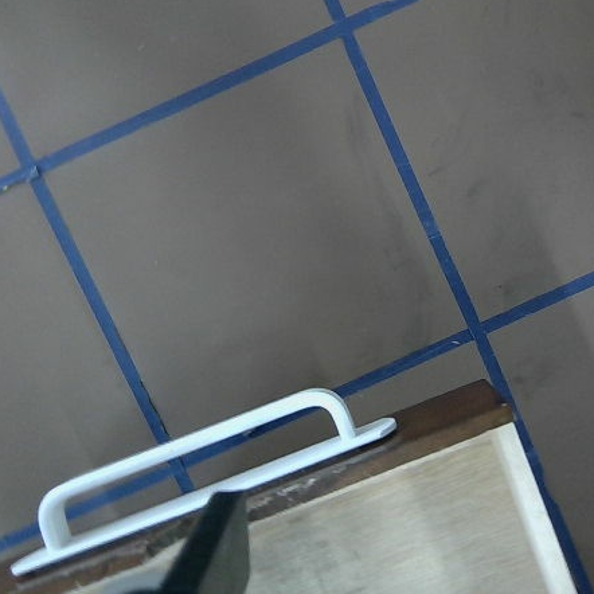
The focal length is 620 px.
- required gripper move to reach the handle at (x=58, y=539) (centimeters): left 17.4, down 8.6, forward 13.8
